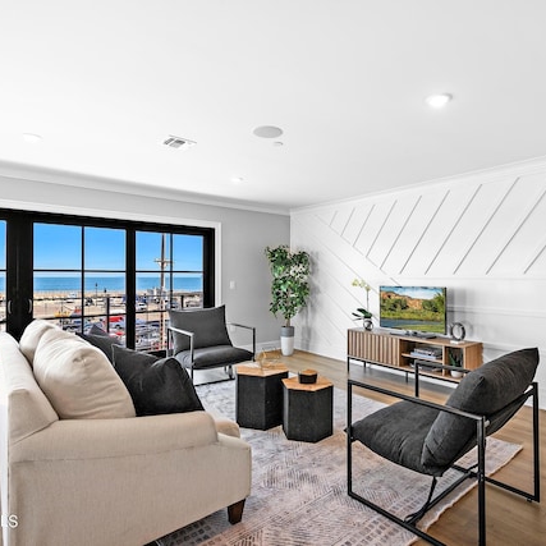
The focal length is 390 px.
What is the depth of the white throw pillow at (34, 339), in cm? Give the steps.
Endpoints: (58, 325), (27, 361)
True span ~ 29.3 cm
Span in the image = sqrt((58 - 27)**2 + (361 - 325)**2) = 48 px
Distance from the camera = focal length * true span / span in the image = 390 * 29.3 / 48 = 238.1 cm
